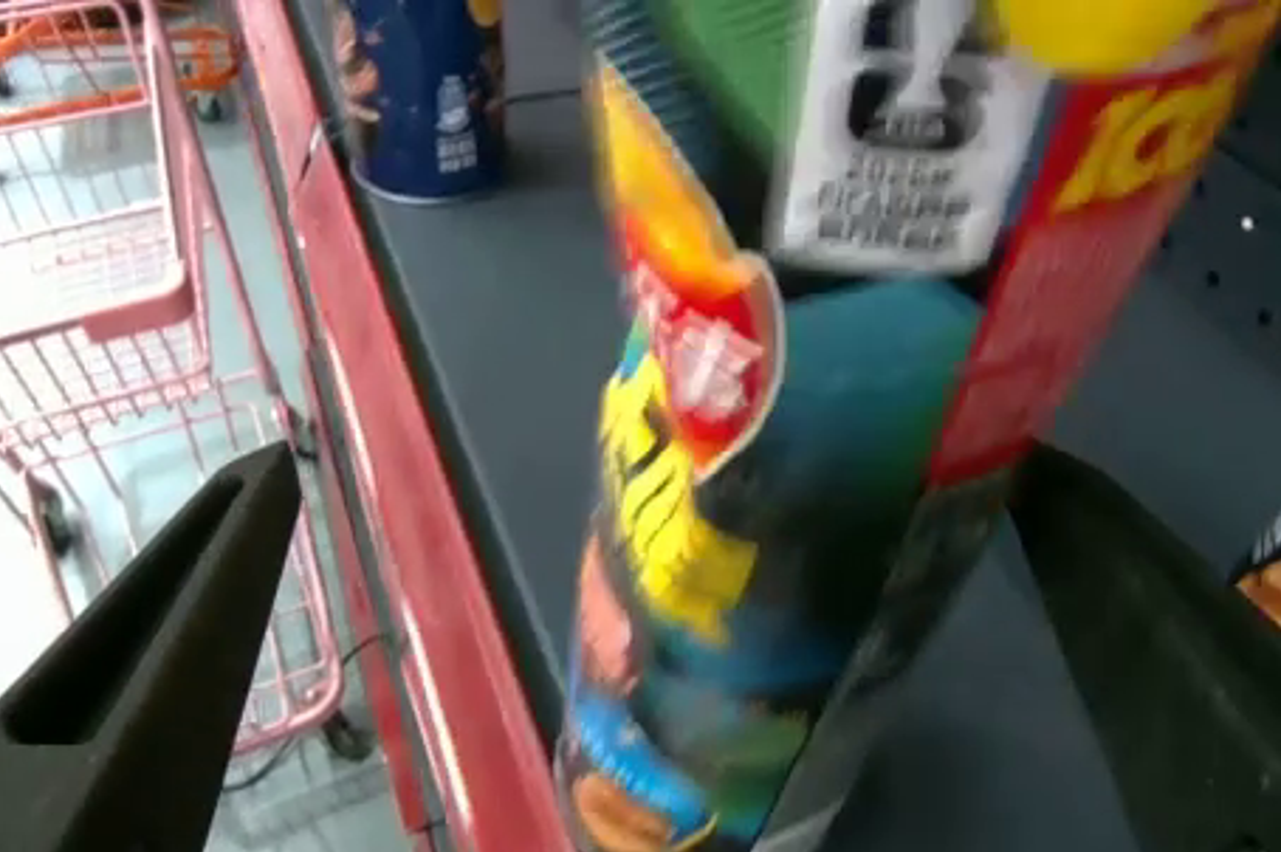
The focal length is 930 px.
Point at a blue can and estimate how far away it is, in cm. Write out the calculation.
Location: (421, 57)
Edge pixels: (345, 101), (503, 101)
Size in pixels = 503 - 345 = 158 px
Actual size ~ 6.2 cm
Distance = focal length * actual size / size in pixels = 930 * 6.2 / 158 = 36.5 cm
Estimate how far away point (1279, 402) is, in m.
0.314
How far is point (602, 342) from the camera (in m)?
0.328
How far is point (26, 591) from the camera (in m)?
1.316
